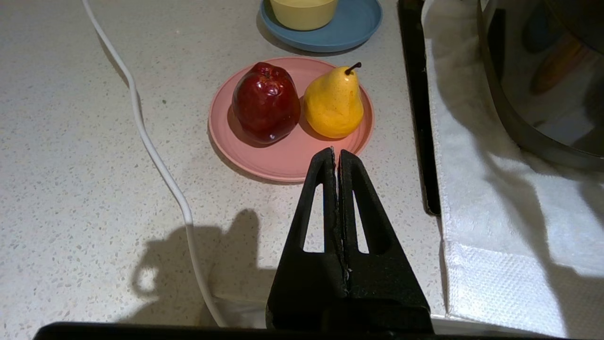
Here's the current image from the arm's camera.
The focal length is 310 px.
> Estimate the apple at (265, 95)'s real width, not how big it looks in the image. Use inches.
2.7 in
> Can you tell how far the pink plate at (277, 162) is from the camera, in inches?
13.4 in
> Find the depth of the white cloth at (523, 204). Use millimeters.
322 mm
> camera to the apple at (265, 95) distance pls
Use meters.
0.305 m
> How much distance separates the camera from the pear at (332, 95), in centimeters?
31.6 cm
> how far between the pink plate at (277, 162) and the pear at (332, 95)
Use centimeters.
9.3 cm
